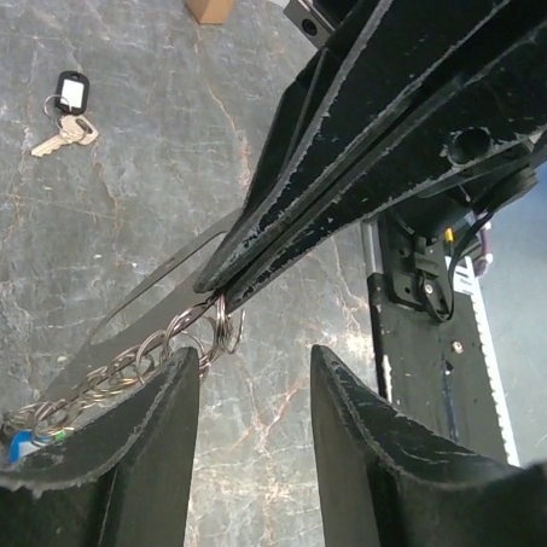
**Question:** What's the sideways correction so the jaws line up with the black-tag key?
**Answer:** left: 13.3 centimetres

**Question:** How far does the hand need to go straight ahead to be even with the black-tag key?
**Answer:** 28.6 centimetres

